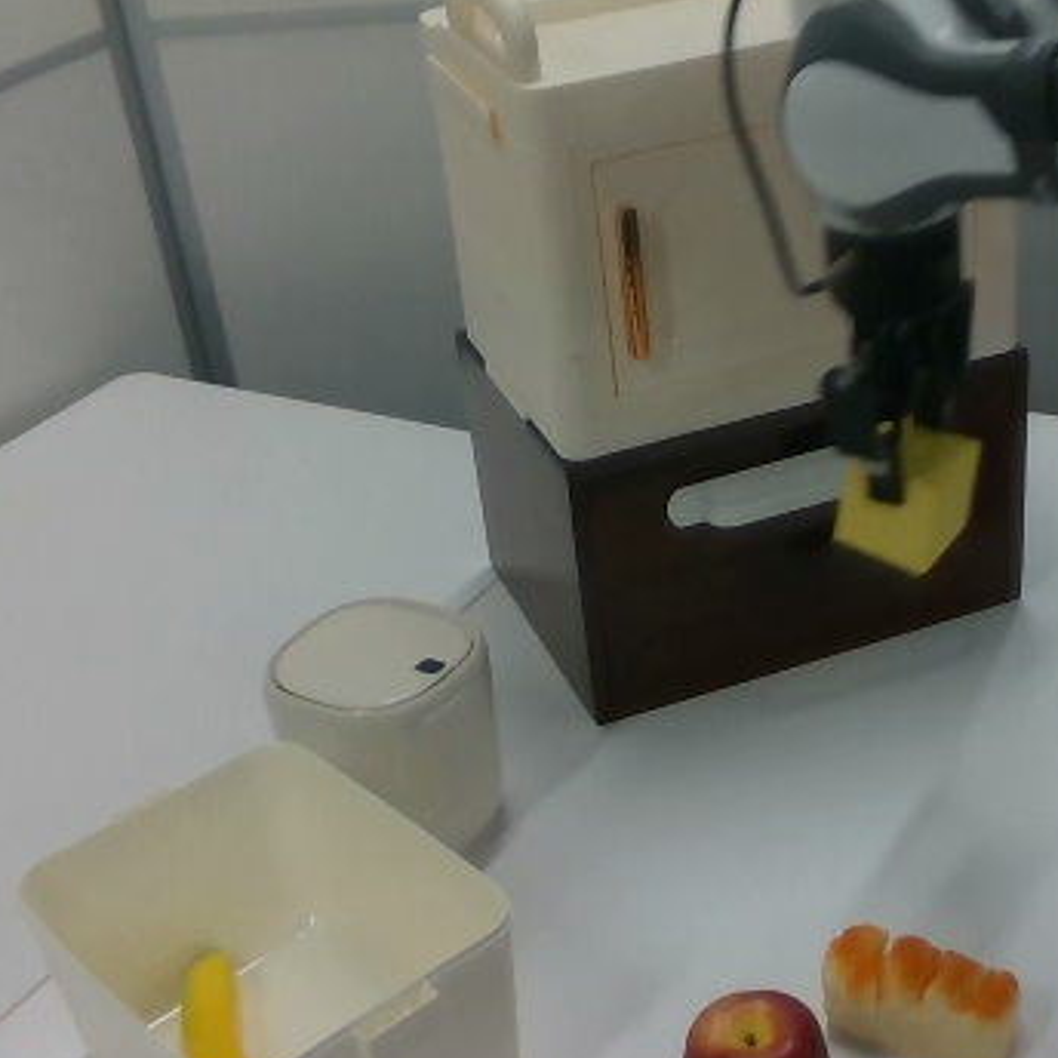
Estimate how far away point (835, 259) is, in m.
1.014
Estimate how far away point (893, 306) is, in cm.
100.8
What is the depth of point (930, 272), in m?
0.998
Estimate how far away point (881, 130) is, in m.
0.808
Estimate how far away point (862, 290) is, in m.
1.008
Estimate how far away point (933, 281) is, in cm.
100.2
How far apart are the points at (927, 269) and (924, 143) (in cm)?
19.8
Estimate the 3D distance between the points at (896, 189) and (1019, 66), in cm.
8.7
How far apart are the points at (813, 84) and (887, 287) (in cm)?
19.6
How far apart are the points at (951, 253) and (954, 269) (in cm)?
1.0
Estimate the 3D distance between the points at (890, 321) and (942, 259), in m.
0.045
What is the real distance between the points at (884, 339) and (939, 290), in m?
0.040
